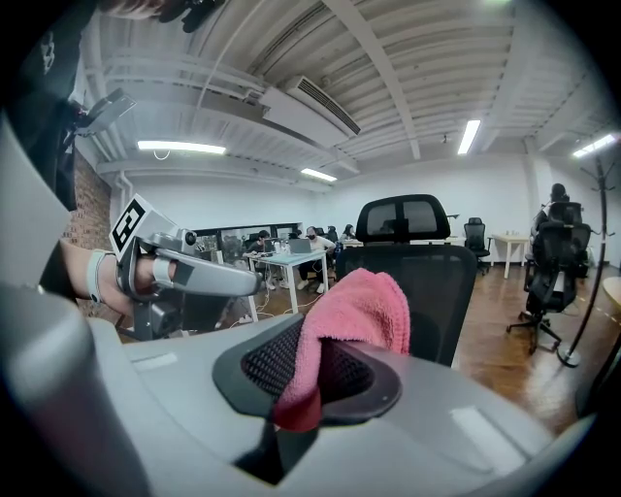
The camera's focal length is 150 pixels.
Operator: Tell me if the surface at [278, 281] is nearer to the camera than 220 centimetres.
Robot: no
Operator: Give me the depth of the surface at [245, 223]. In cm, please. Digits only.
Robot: 348.9
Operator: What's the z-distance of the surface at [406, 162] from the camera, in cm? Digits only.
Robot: 305.2
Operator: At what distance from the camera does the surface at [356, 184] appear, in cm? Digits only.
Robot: 411.1
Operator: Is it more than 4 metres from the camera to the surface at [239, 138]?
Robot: no
